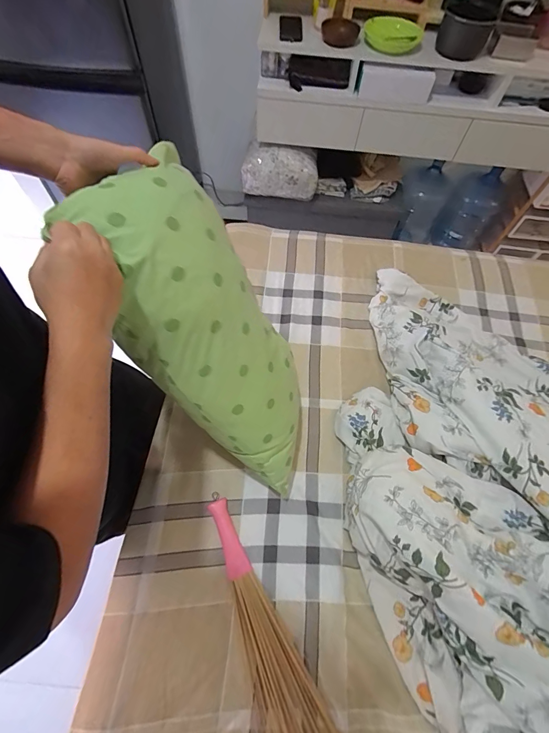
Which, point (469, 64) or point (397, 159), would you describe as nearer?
point (469, 64)

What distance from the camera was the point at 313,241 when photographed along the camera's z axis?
3.760ft

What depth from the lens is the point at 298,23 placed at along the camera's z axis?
1164 mm

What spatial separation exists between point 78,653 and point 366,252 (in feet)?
5.071

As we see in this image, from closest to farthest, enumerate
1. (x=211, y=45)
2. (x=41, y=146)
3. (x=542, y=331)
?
(x=41, y=146), (x=542, y=331), (x=211, y=45)

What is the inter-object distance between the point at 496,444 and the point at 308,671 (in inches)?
22.95

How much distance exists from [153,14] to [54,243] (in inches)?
60.29

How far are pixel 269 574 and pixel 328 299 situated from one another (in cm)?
73.9

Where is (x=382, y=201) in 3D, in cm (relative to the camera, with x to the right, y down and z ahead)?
(48.8, -75.0, 154.1)

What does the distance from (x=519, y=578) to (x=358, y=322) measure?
2.207ft

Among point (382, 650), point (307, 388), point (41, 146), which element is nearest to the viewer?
point (41, 146)

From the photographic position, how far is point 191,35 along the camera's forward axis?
1.305m

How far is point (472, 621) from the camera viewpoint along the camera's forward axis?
55.3 cm

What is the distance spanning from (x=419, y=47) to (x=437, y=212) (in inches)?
27.08

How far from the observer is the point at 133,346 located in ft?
1.709

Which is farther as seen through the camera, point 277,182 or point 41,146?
point 277,182

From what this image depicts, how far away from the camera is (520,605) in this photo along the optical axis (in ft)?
1.925

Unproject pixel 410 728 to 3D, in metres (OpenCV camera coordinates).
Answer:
(0.245, 0.649, 0.611)

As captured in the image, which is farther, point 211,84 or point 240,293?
point 211,84

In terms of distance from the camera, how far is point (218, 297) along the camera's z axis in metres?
0.535

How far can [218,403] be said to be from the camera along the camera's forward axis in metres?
0.592

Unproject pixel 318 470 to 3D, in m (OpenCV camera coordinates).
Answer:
(0.106, 0.249, 0.815)

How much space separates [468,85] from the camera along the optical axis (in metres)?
1.246
